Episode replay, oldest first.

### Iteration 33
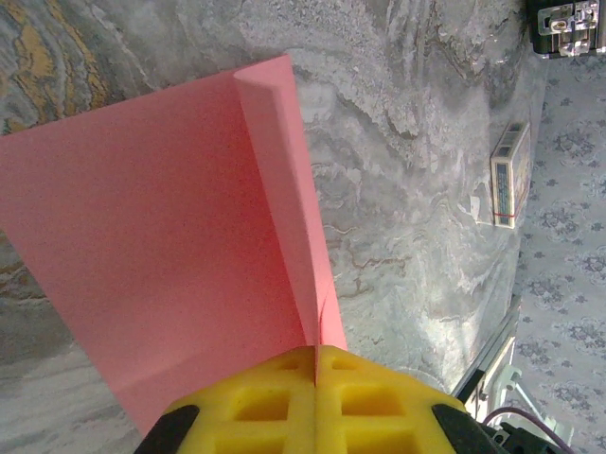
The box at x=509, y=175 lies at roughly 33.5 cm from the camera.

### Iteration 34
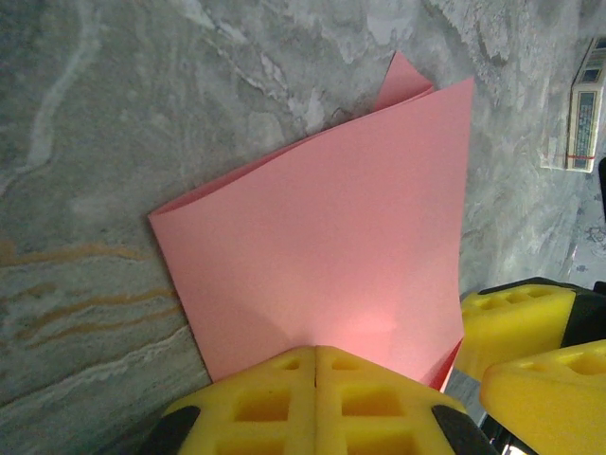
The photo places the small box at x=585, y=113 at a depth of 27.5 cm.
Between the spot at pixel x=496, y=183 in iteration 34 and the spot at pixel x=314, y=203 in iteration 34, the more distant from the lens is the spot at pixel x=496, y=183 in iteration 34.
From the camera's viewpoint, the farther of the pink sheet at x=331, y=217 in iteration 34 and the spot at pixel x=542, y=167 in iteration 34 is the spot at pixel x=542, y=167 in iteration 34.
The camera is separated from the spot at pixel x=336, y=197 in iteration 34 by 8.5 cm.
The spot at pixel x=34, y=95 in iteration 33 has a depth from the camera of 7.9 cm.
